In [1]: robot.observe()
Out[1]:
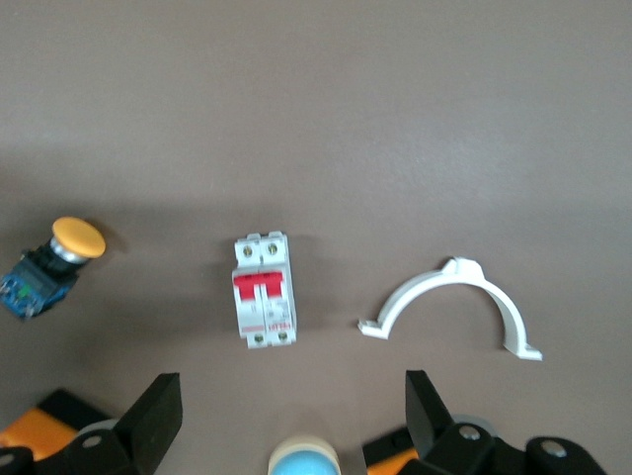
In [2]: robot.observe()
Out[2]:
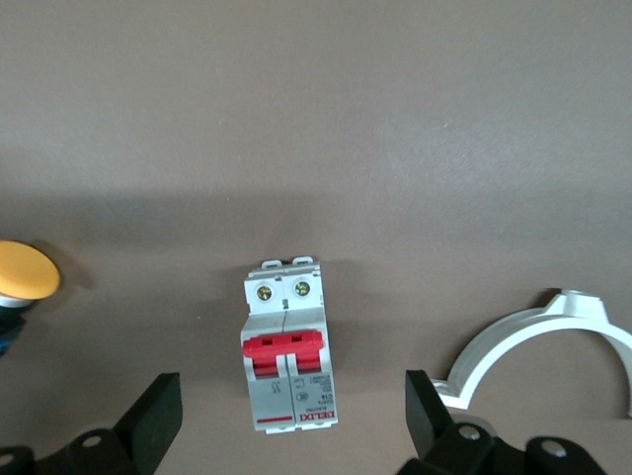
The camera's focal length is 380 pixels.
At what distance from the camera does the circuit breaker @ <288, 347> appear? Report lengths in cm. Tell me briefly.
Somewhere near 14.5 cm.
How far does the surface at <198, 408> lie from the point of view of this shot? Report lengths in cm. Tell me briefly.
The camera is 22.2 cm from the surface at <198, 408>.
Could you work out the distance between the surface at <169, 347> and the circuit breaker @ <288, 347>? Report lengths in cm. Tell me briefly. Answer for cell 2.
10.5 cm
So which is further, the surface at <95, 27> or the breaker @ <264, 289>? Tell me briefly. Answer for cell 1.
The surface at <95, 27> is further.
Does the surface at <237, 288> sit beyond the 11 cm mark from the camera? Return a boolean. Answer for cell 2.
True
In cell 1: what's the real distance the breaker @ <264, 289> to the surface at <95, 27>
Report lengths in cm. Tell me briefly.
~23.3 cm
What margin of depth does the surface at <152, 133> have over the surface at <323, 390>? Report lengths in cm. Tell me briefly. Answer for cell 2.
Roughly 4.7 cm.
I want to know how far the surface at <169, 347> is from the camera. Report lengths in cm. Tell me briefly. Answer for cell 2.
I'd estimate 21.7 cm.
